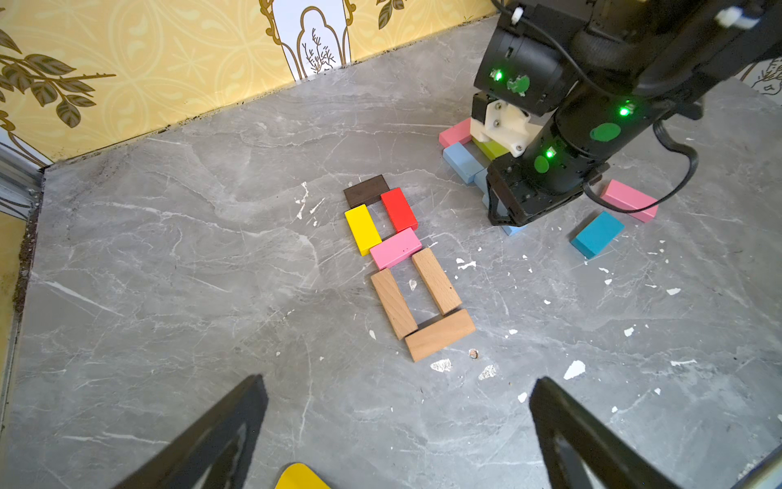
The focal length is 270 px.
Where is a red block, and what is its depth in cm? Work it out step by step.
Location: (397, 208)
Endpoints: (390, 190), (407, 228)
Span in the image = √((407 − 390)² + (228 − 190)²) = 42 px
Physical span ≈ 5.6 cm
Depth = focal length × physical span / span in the image = 270 × 5.6 / 42 = 36.0 cm
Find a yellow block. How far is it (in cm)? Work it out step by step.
Location: (359, 219)
Endpoints: (354, 208), (371, 247)
Span in the image = √((371 − 354)² + (247 − 208)²) = 43 px
Physical span ≈ 5.7 cm
Depth = focal length × physical span / span in the image = 270 × 5.7 / 43 = 35.8 cm
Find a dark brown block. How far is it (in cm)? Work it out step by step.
Location: (365, 192)
Endpoints: (347, 201), (387, 184)
Span in the image = √((387 − 347)² + (201 − 184)²) = 43 px
Physical span ≈ 5.9 cm
Depth = focal length × physical span / span in the image = 270 × 5.9 / 43 = 37.0 cm
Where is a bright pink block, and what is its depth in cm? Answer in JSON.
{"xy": [457, 135], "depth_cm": 41.1}
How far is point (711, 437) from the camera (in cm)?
25.3
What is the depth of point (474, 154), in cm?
41.1
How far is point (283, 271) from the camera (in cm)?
34.7
